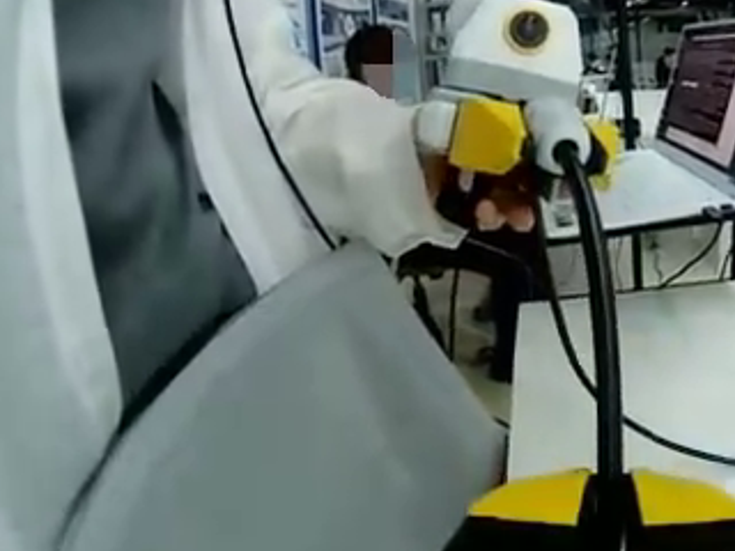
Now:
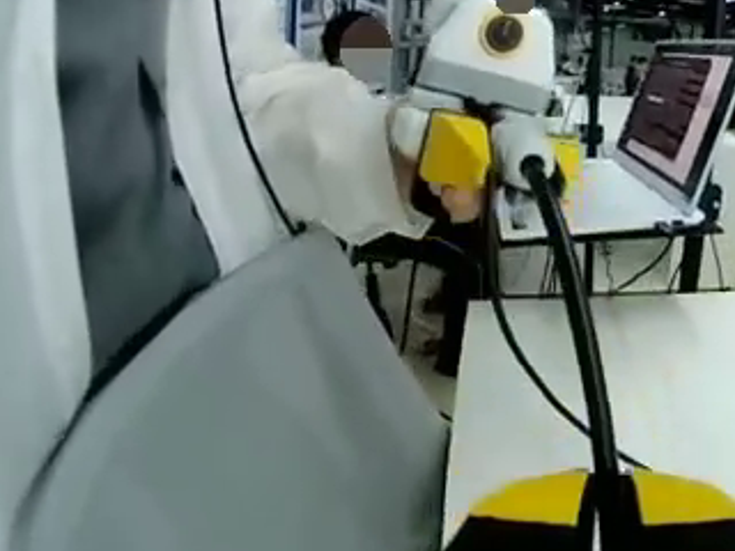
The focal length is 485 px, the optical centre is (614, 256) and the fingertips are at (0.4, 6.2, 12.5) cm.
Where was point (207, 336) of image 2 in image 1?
[246, 354]
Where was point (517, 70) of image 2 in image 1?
[545, 66]
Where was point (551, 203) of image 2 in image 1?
[583, 189]
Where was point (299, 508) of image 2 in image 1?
[352, 526]
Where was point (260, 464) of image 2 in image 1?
[309, 484]
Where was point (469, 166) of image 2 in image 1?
[503, 143]
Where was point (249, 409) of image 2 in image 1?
[294, 429]
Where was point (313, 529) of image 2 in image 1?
[367, 546]
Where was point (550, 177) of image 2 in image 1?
[585, 162]
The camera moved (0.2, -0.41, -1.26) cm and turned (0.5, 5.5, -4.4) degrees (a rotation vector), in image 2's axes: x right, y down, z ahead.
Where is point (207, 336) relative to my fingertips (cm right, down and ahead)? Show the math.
Match in image 1: (246, 354)
Lens distortion: too large to triangulate
Depth: about 21.3 cm
Right of the camera: about -24.6 cm
Down from the camera: about 4.8 cm
From the fingertips = (right, down, depth) - fingertips = (-24.6, 4.8, 21.3) - (0.4, 6.2, 12.5) = (-25.0, -1.4, 8.8) cm
Would the fingertips close on that exact spot? no
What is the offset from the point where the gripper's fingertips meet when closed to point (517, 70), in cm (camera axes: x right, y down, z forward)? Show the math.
Match in image 1: (545, 66)
Lens distortion: small
Corrected for the turn = (545, 66) rotated by (-0.5, -5.5, 4.4) degrees = (512, 61)
Disparity in y = 61 - 70 = -9 px, too small to triangulate
Depth: about 24.9 cm
Right of the camera: about -5.3 cm
Down from the camera: about -10.3 cm
From the fingertips = (right, down, depth) - fingertips = (-5.3, -10.3, 24.9) - (0.4, 6.2, 12.5) = (-5.7, -16.5, 12.4) cm
Would the fingertips close on that exact spot? no
